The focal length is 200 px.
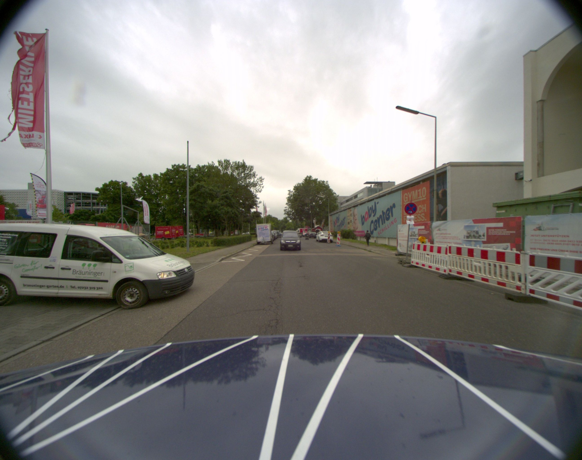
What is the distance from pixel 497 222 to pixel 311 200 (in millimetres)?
64849

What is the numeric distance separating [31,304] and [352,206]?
44386 mm

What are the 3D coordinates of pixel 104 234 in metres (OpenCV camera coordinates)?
(-4.94, 0.06, 5.39)

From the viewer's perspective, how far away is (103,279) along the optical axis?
14.3 feet

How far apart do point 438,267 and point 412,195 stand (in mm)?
18899

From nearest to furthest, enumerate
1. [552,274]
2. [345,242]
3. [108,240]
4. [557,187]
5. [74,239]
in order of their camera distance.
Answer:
[552,274]
[74,239]
[108,240]
[557,187]
[345,242]

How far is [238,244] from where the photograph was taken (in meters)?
24.9

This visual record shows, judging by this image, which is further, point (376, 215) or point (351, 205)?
point (351, 205)

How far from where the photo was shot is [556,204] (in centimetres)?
676

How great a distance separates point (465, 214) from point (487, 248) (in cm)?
1291

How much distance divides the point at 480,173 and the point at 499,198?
271cm

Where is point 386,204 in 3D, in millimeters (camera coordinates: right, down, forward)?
(13499, -3929, 29365)

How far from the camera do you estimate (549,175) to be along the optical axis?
1163 centimetres

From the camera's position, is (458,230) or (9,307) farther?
(458,230)

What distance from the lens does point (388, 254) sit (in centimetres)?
1483

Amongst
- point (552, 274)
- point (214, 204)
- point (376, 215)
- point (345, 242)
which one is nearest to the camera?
point (552, 274)

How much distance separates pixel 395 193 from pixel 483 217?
34.5 feet

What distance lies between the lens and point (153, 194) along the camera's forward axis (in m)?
73.5

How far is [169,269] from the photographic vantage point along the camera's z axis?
17.0 ft

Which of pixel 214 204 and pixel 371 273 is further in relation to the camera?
pixel 214 204

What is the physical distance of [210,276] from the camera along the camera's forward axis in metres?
8.33

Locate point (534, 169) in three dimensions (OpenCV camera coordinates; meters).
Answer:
(13.81, -3.58, 11.66)

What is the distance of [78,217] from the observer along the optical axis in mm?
58590
